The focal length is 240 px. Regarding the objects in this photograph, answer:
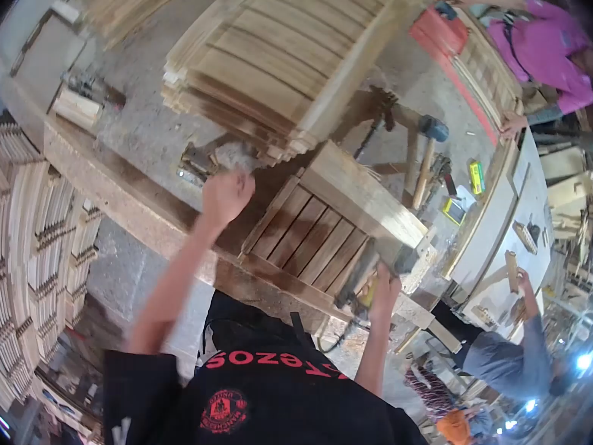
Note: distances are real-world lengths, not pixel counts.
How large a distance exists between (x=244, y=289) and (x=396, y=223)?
0.472m

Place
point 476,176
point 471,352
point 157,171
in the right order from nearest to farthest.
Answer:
point 157,171
point 476,176
point 471,352

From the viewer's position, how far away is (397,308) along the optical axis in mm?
719

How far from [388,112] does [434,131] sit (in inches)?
7.42

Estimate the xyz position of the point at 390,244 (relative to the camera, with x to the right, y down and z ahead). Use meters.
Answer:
(0.196, 0.045, 0.462)

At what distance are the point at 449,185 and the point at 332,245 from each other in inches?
16.63

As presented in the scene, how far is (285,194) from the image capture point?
566 mm

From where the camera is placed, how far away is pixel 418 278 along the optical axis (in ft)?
2.403

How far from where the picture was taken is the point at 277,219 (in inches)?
23.16

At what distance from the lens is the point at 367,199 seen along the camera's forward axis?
0.615 metres

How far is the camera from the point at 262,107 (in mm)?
353

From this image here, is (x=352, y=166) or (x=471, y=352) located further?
(x=471, y=352)

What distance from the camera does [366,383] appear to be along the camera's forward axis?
375 millimetres

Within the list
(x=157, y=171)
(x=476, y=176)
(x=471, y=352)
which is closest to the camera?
(x=157, y=171)

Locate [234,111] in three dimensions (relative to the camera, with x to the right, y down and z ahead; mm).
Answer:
(-119, -213, 405)

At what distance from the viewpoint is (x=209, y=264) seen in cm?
55.7

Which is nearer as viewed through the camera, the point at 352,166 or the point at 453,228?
the point at 352,166

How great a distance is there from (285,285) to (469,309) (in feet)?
2.916

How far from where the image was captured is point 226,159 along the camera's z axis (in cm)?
55.5

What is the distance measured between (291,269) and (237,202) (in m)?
0.290

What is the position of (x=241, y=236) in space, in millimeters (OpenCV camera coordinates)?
(-150, 38, 626)

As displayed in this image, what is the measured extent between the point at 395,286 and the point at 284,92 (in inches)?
17.13
